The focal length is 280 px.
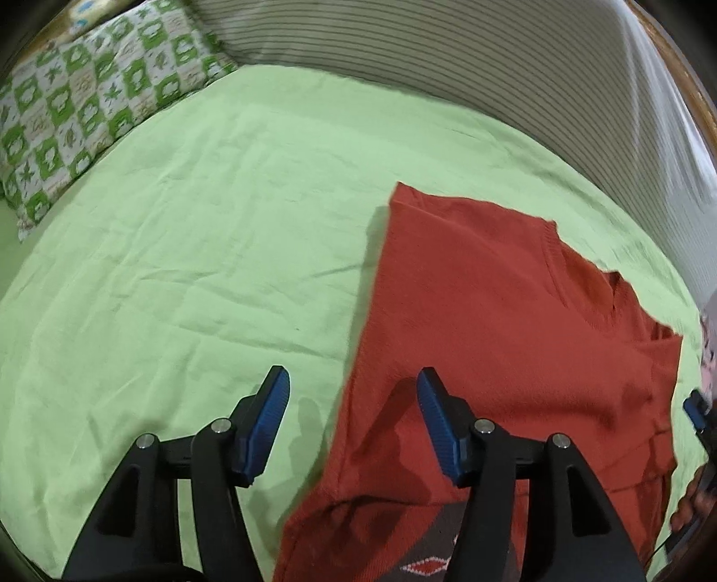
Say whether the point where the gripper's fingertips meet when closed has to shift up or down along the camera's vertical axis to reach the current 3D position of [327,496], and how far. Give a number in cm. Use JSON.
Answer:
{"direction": "down", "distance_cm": 6.5}

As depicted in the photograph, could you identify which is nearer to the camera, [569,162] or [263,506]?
[263,506]

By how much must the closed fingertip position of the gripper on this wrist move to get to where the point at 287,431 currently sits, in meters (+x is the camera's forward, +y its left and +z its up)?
(0.005, 0.036, -0.039)

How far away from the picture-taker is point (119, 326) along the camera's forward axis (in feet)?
0.445

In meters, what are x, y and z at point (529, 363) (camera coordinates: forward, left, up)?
(0.150, -0.116, -0.043)

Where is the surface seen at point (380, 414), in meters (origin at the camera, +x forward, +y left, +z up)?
(0.133, -0.014, -0.060)

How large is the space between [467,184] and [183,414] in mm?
302

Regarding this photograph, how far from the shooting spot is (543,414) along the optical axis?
142 mm

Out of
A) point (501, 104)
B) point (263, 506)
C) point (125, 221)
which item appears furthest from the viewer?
point (501, 104)

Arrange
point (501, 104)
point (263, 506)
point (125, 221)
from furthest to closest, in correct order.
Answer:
point (501, 104), point (125, 221), point (263, 506)

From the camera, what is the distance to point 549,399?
141mm

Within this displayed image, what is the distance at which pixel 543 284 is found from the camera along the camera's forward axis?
0.637ft

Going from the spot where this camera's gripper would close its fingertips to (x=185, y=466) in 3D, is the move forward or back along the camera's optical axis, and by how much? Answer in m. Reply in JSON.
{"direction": "back", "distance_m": 0.071}

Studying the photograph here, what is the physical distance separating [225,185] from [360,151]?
0.121m

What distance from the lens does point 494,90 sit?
20.9 centimetres

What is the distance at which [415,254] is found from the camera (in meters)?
0.170

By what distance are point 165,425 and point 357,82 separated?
1.288 feet

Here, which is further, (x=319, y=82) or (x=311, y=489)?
(x=319, y=82)

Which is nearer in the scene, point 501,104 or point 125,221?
point 125,221

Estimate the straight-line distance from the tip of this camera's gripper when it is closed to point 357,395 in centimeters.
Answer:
1.8

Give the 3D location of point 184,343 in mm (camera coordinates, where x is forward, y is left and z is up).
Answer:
(141, 102, -27)

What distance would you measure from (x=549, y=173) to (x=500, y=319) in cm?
23.1

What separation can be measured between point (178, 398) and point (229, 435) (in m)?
0.088

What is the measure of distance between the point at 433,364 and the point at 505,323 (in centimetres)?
6.3

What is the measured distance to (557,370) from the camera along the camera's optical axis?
14.9cm

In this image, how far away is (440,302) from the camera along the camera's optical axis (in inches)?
6.29

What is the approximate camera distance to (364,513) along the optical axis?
0.112 m
